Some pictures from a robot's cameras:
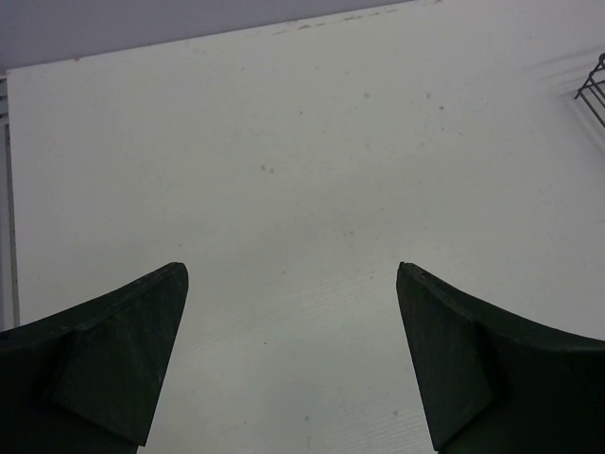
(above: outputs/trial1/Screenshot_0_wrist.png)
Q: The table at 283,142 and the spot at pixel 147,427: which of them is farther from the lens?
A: table at 283,142
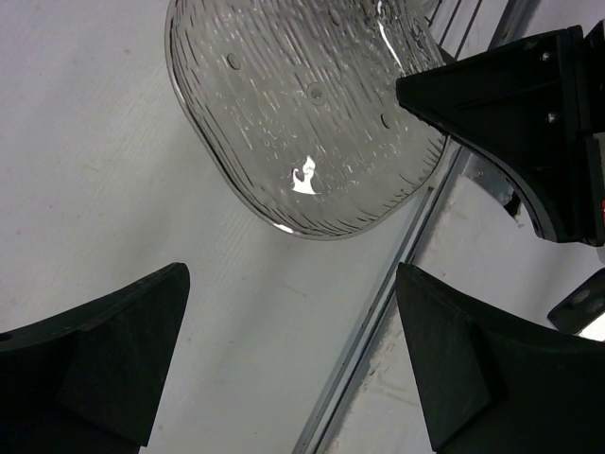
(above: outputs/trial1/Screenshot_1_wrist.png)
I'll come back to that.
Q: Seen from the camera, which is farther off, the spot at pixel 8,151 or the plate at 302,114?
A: spot at pixel 8,151
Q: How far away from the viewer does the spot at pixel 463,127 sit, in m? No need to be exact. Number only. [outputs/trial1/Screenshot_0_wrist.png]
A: 0.51
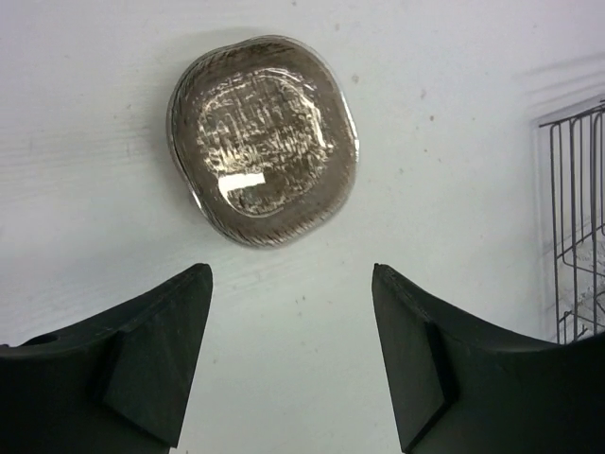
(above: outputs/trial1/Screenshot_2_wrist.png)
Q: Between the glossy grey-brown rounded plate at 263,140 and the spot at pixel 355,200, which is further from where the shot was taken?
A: spot at pixel 355,200
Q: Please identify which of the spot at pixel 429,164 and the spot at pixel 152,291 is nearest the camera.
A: spot at pixel 152,291
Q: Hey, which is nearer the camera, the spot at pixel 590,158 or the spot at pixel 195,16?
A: spot at pixel 195,16
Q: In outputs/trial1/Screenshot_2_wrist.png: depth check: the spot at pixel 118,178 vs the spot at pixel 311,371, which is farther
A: spot at pixel 311,371
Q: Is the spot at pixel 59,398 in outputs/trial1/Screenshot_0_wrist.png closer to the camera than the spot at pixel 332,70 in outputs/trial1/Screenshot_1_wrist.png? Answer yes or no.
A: yes
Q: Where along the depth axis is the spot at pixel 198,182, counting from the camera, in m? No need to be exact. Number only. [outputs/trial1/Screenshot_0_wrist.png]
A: 0.45
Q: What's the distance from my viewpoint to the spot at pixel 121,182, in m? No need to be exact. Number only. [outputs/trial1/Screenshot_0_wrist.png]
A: 0.45
